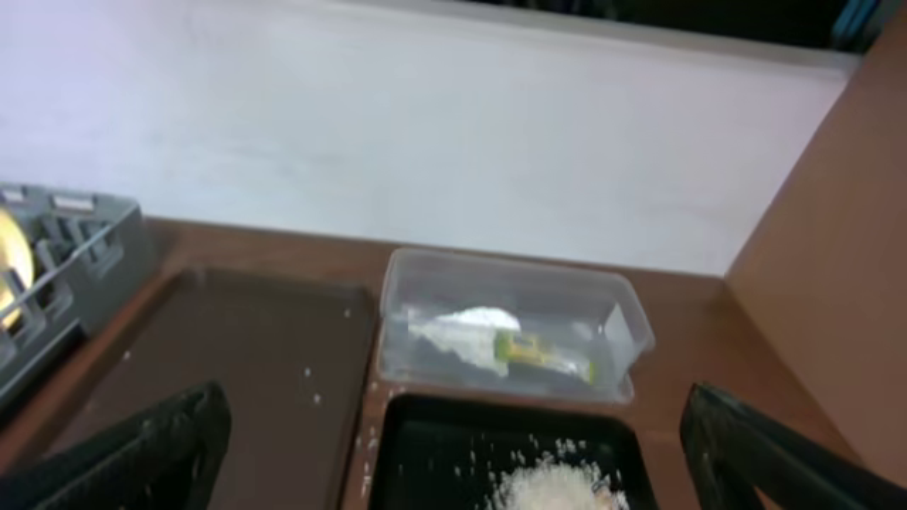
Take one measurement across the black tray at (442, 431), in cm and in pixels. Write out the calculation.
Real span ≈ 27.3 cm
Opposite edges: (380, 452), (639, 452)
Apparent span = 639 − 380 = 259 px
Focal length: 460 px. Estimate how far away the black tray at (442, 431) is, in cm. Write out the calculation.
Distance = focal length × real span / apparent span = 460 × 27.3 / 259 = 48.5 cm
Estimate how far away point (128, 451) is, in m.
0.070
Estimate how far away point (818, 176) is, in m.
0.668
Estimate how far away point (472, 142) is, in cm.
69.6
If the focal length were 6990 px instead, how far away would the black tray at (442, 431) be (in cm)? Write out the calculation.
Distance = focal length × real span / apparent span = 6990 × 27.3 / 259 = 736.8 cm
